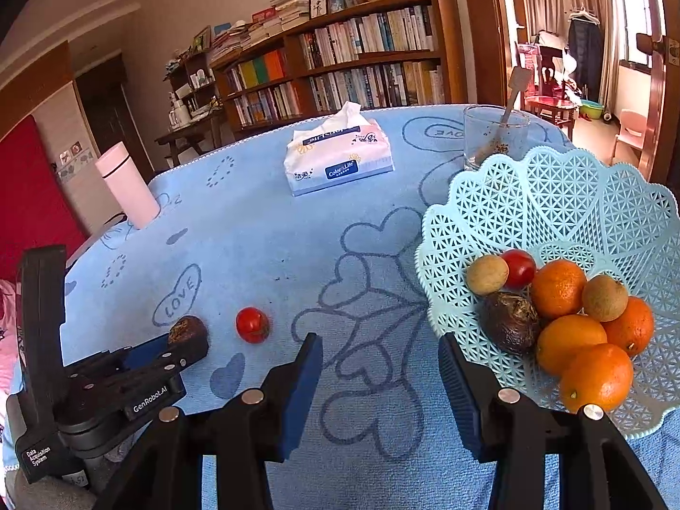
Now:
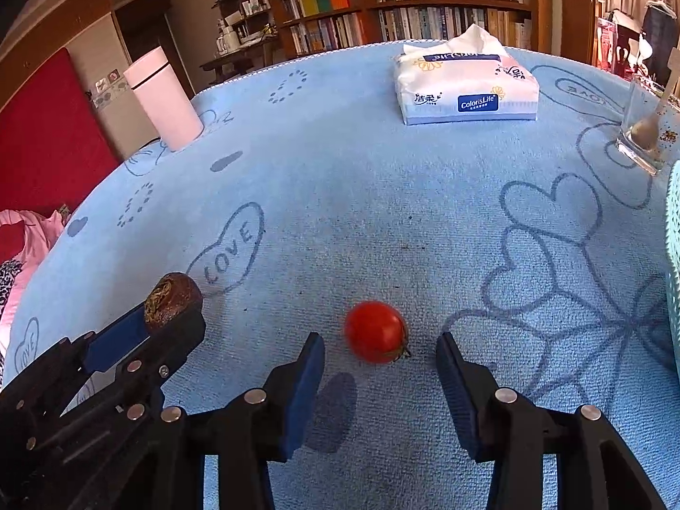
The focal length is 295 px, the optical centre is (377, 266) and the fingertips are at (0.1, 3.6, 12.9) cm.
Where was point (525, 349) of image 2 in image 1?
[342, 327]
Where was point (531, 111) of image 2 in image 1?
[387, 164]
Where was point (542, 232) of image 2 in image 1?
[366, 253]
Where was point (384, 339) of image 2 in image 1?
[251, 327]
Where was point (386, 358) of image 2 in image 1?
[256, 338]
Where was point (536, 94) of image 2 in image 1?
[388, 150]
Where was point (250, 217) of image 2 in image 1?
[193, 273]
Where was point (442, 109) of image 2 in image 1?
[316, 180]
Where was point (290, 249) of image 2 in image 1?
[214, 289]
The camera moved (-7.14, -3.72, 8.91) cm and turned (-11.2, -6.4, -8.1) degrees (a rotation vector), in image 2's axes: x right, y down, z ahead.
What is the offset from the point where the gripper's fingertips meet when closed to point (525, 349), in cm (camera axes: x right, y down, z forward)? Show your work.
Same point in image 1: (342, 327)
Lens distortion: too large to triangulate
Estimated depth: about 11.6 cm
Right of the camera: about 6.6 cm
Down from the camera: about 3.7 cm
Offset = (right, down, depth) - fingertips = (6.6, 3.7, 11.6) - (0.1, 3.6, 12.9) = (6.5, 0.1, -1.3) cm
Would the fingertips close on that exact spot? no
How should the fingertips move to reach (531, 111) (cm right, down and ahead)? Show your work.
Same point in image 1: (387, 164)
Lens distortion: too large to triangulate
Estimated depth: about 21.2 cm
Right of the camera: about 13.9 cm
Down from the camera: about -14.1 cm
Offset = (right, down, depth) - fingertips = (13.9, -14.1, 21.2) - (0.1, 3.6, 12.9) = (13.8, -17.7, 8.3) cm
Would the fingertips close on that exact spot? no
